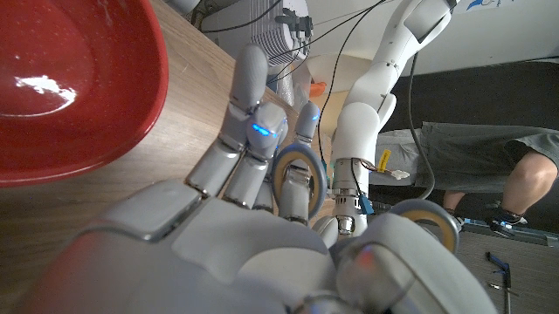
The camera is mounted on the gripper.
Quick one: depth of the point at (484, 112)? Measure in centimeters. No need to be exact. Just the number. 184
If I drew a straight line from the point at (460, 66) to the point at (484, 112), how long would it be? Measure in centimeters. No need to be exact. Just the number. 53
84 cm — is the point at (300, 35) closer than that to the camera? no
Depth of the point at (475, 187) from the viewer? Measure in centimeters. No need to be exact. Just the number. 145
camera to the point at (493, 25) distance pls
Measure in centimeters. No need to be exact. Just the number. 157
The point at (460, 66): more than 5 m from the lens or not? no
